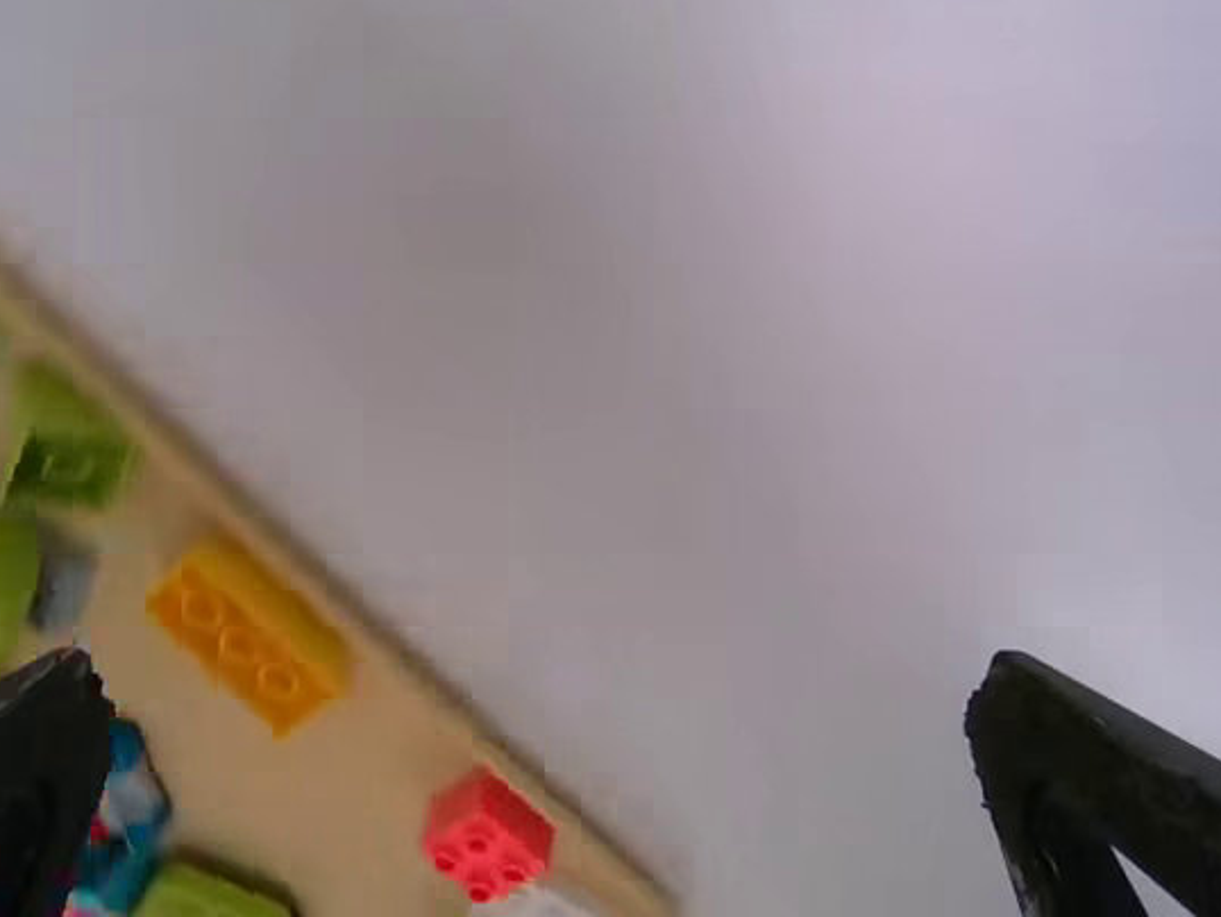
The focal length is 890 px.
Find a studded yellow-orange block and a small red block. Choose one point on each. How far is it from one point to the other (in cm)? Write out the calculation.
Studded yellow-orange block: at (253, 634), depth ≈ 26.7 cm
Small red block: at (491, 836), depth ≈ 28.3 cm
Gap in the image plane ≈ 10.0 cm
Depth gap = 28.3 - 26.7 = 1.6 cm
Straight-line distance = sqrt(gap in the image plane^2 + depth gap^2) = sqrt(10.0^2 + 1.6^2) = 10.1 cm
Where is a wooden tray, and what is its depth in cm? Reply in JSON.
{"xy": [364, 784], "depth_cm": 31.4}
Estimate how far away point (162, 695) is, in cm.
31.5
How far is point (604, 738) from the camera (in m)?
0.290
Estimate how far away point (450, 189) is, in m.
0.229
